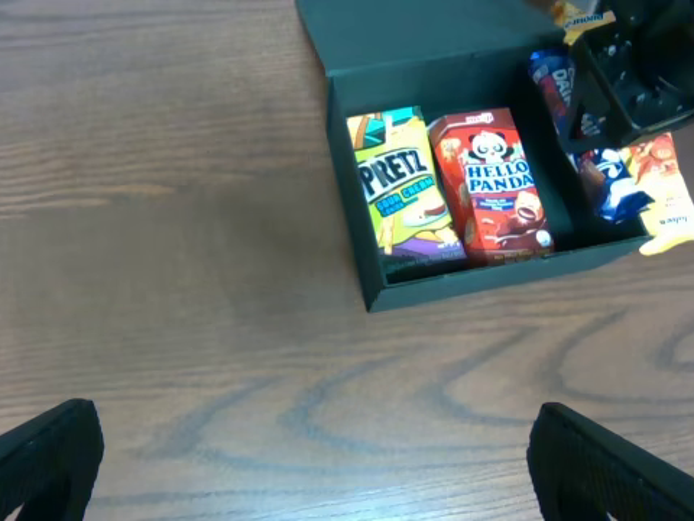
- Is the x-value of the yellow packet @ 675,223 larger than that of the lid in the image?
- yes
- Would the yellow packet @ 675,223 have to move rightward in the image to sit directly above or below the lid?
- no
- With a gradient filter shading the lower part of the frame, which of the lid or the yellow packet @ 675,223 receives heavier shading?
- the yellow packet
